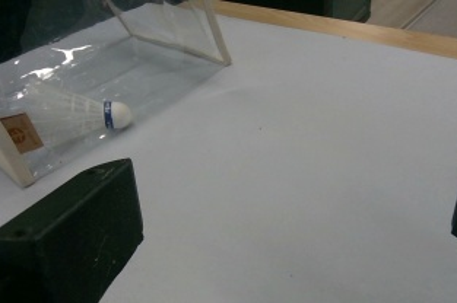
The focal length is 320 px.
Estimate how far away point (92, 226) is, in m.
0.068
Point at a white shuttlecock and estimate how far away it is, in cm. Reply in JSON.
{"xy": [66, 115], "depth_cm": 31.3}
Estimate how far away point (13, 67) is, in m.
0.443
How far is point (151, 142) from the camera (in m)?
0.294
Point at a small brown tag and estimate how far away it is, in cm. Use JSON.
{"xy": [18, 123], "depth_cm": 24.5}
